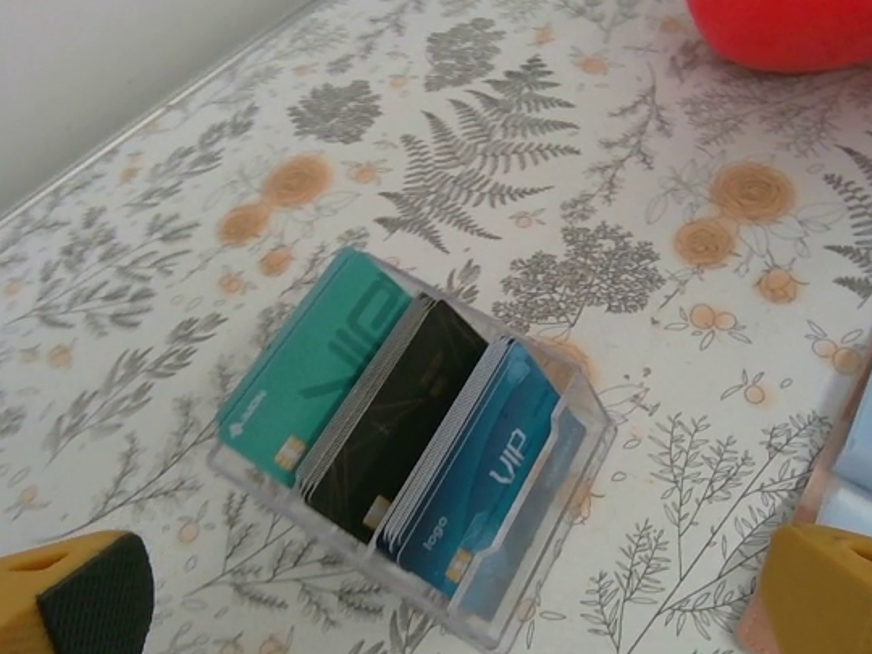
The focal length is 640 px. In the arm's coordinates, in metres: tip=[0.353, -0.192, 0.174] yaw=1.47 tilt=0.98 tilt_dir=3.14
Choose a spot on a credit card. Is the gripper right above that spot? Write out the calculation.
Credit card: pixel (288, 396)
Where the gripper would land: (525, 642)
Gap right in the image ≈ -0.076 m
Gap up in the image ≈ 0.079 m
Image right, in the arm's axes = (cos(yaw), sin(yaw)) = (cos(1.47), sin(1.47)) = (0.101, 0.995)
Image up, in the arm's axes = (-sin(yaw), cos(yaw)) = (-0.995, 0.101)
Move = gap right × image right + gap up × image up = -0.076 × (0.101, 0.995) + 0.079 × (-0.995, 0.101) = (-0.086, -0.068) m
Target = tip + move = (0.353, -0.192) + (-0.086, -0.068) = (0.267, -0.260) m
Distance to move = √((-0.086)² + (-0.068)²) = 0.110 m
Lined up (within 0.02 m)? 0.110 ≥ 0.02, so no
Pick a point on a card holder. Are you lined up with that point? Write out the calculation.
Card holder: pixel (503, 574)
Where the gripper would land: (525, 642)
Gap right in the image ≈ -0.006 m
Gap up in the image ≈ 0.023 m
Image right, in the arm's axes = (cos(yaw), sin(yaw)) = (cos(1.47), sin(1.47)) = (0.101, 0.995)
Image up, in the arm's axes = (-sin(yaw), cos(yaw)) = (-0.995, 0.101)
Move = gap right × image right + gap up × image up = -0.006 × (0.101, 0.995) + 0.023 × (-0.995, 0.101) = (-0.023, -0.004) m
Target = tip + move = (0.353, -0.192) + (-0.023, -0.004) = (0.330, -0.196) m
Distance to move = √((-0.023)² + (-0.004)²) = 0.023 m
Lined up (within 0.02 m)? 0.023 ≥ 0.02, so no
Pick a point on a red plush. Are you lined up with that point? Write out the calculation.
Red plush: pixel (782, 4)
Where the gripper would land: (525, 642)
Gap right in the image ≈ 0.145 m
Gap up in the image ≈ 0.262 m
Image right, in the arm's axes = (cos(yaw), sin(yaw)) = (cos(1.47), sin(1.47)) = (0.101, 0.995)
Image up, in the arm's axes = (-sin(yaw), cos(yaw)) = (-0.995, 0.101)
Move = gap right × image right + gap up × image up = 0.145 × (0.101, 0.995) + 0.262 × (-0.995, 0.101) = (-0.246, 0.171) m
Target = tip + move = (0.353, -0.192) + (-0.246, 0.171) = (0.107, -0.021) m
Distance to move = √((-0.246)² + 0.171²) = 0.300 m
Lined up (within 0.02 m)? 0.300 ≥ 0.02, so no
